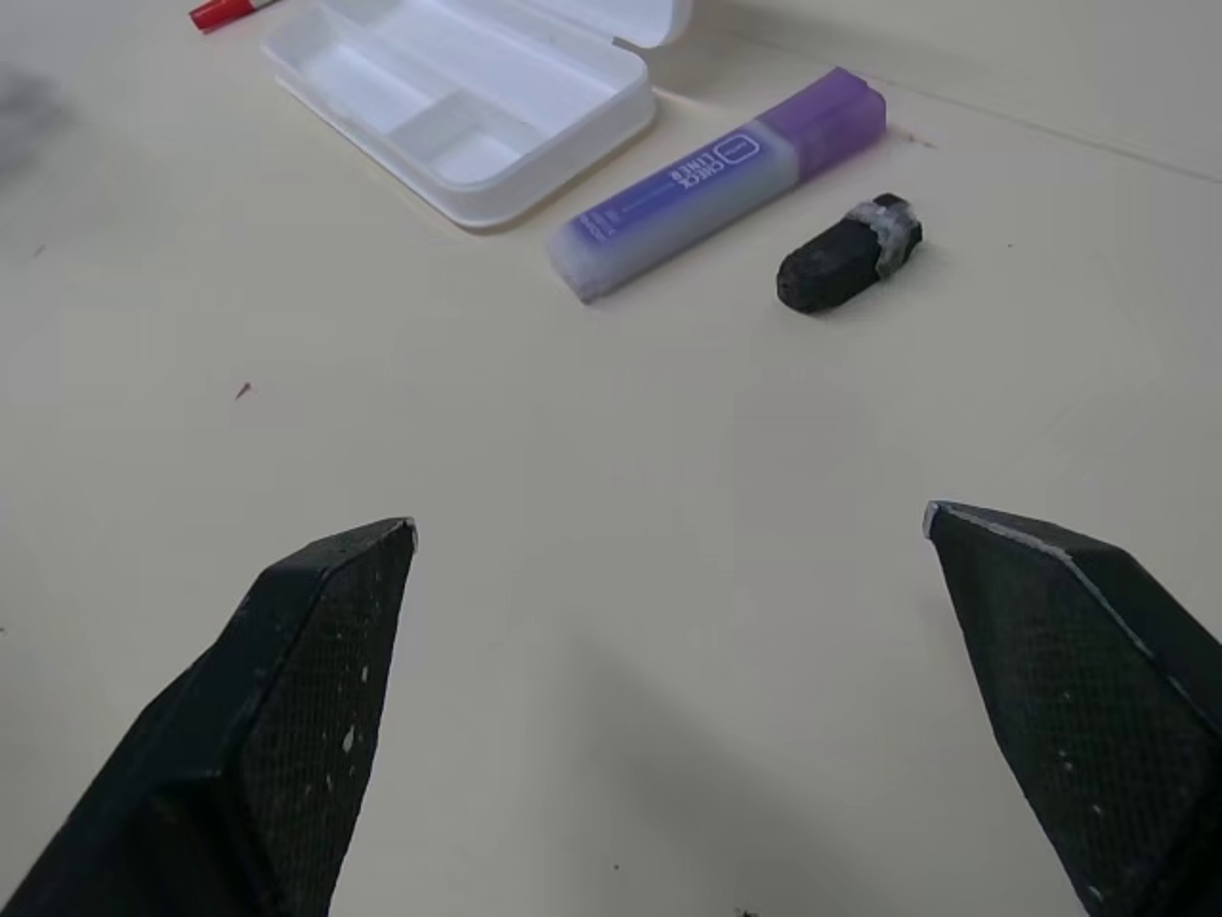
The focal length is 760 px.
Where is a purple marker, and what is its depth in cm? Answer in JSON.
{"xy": [718, 178], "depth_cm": 22.6}
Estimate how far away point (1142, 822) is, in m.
0.063
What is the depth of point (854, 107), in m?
0.231
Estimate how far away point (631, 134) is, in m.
0.275
